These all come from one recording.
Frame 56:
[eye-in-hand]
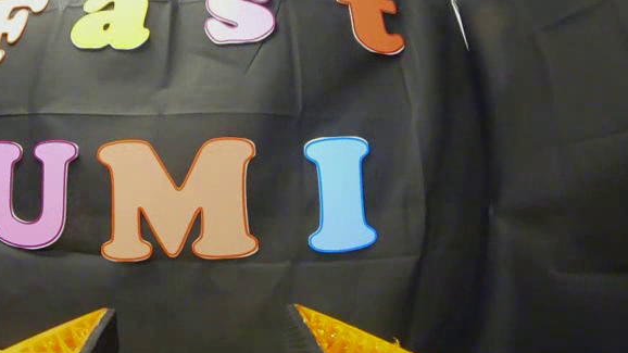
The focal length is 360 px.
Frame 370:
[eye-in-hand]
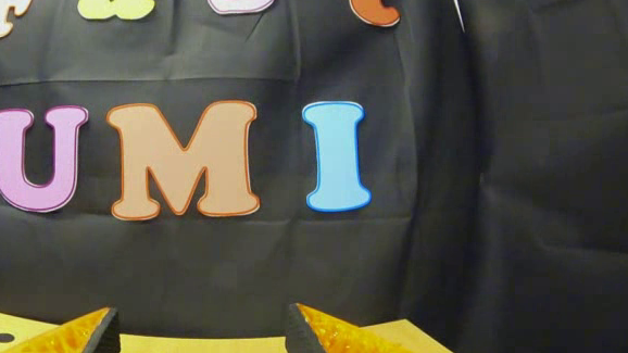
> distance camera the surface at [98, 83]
About 76.0 cm
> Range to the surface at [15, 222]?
About 65.1 cm
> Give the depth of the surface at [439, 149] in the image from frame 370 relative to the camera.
About 102.6 cm
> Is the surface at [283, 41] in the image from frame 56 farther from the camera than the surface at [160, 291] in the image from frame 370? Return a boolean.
True
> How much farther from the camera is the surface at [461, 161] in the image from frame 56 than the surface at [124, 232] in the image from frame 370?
27.5 cm
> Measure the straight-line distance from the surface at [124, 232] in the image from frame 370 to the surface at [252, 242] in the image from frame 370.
About 30.6 cm
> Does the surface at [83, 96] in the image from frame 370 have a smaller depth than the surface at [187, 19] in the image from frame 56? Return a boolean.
True
